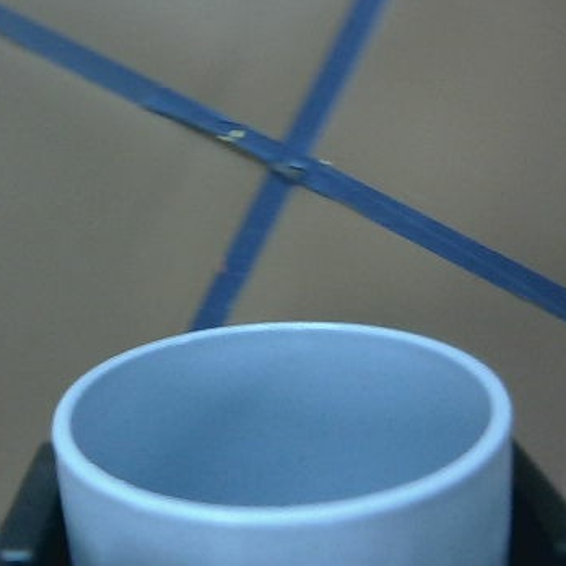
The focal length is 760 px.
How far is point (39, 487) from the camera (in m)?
0.130
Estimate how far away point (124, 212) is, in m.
0.244
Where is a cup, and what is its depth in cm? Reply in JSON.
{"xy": [274, 451], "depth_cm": 17.5}
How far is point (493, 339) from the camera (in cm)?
24.8
